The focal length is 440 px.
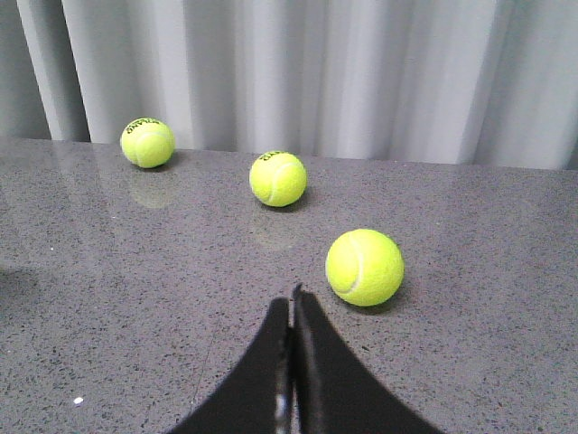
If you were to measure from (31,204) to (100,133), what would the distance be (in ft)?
0.647

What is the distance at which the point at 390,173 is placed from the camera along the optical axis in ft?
2.074

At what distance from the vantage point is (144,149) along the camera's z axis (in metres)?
0.580

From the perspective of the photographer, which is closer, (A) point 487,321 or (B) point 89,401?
(B) point 89,401

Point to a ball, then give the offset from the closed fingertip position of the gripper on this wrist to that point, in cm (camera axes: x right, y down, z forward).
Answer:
[364, 268], offset (6.1, 1.9, 24.9)

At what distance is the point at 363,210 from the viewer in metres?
0.541

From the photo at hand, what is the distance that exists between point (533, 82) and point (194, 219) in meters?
0.496

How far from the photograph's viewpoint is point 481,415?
31.0 centimetres

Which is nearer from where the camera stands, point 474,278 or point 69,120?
point 474,278

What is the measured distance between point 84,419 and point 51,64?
20.81 inches

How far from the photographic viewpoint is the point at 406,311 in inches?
15.50

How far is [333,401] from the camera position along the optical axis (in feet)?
0.225

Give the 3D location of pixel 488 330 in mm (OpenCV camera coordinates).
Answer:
(170, 104, 379)

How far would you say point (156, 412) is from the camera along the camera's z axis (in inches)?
12.01

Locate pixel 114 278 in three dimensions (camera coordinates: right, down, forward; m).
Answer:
(-0.162, 0.067, 0.422)

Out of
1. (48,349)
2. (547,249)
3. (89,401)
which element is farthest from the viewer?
(547,249)

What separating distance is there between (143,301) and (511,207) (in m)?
0.446

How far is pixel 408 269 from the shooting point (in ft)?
1.456
